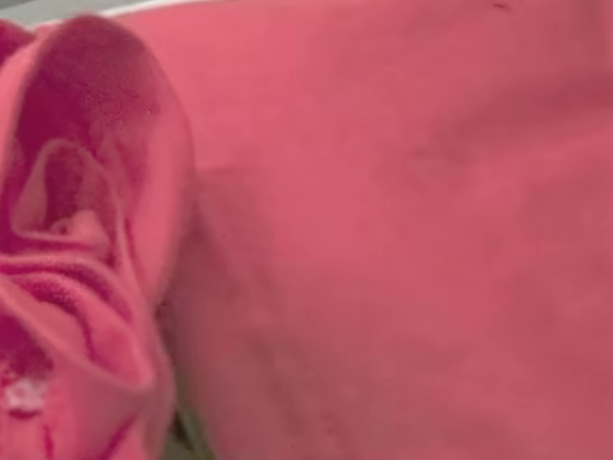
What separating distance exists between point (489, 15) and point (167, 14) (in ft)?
0.21

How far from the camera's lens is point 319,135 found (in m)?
0.13

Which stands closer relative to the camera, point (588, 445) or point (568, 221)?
point (588, 445)

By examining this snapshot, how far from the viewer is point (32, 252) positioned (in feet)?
0.28

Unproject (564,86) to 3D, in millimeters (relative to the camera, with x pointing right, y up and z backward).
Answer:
(46, 26, -157)

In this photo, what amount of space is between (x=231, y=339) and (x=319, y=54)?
66 millimetres

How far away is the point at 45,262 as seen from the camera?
0.269 ft

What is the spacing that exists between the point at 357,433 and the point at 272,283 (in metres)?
0.03

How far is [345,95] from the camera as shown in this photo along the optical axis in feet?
0.47

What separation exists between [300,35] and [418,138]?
0.04m

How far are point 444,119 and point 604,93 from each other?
35 millimetres

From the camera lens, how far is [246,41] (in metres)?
0.15

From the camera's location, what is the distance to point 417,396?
107 mm

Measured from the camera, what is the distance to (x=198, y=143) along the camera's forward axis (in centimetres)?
12.9

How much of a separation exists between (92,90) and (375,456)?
0.06 m

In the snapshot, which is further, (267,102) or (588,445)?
(267,102)

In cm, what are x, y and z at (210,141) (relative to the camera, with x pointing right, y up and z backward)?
(-1.6, 1.5, -13.0)

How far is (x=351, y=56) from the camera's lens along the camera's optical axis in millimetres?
150

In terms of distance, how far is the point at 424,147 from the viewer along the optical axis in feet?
0.45

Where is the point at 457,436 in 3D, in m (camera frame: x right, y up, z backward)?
(0.019, -0.027, -0.103)
